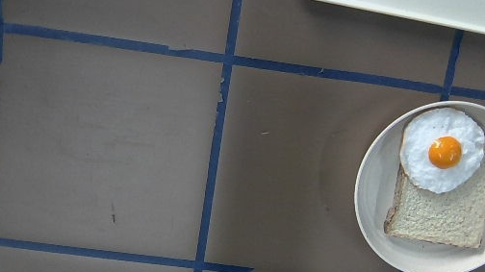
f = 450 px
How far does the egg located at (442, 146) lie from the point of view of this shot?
46.5 cm.

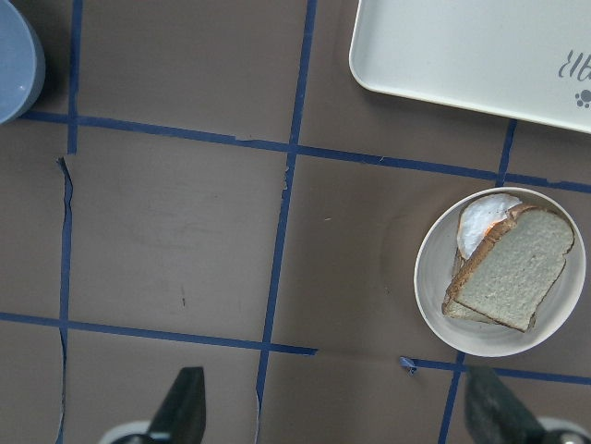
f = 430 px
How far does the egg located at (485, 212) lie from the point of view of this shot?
47.2 cm.

